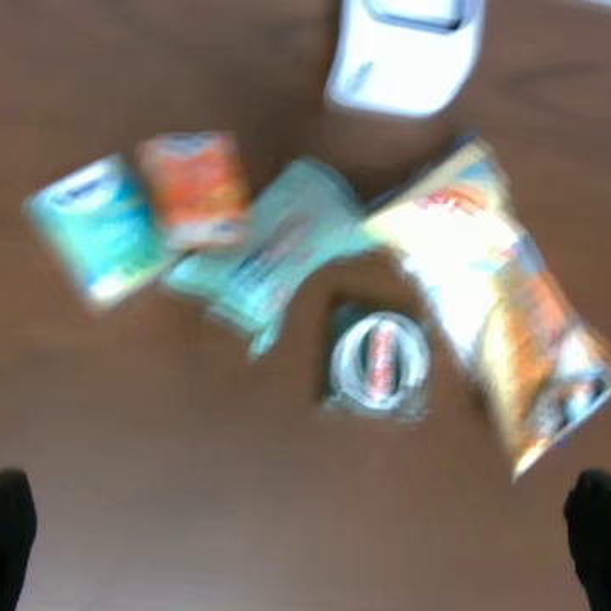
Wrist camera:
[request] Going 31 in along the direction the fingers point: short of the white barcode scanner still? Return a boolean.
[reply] false
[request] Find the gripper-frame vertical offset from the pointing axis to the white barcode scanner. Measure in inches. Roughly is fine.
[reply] 3 in up
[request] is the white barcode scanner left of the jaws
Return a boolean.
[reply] false
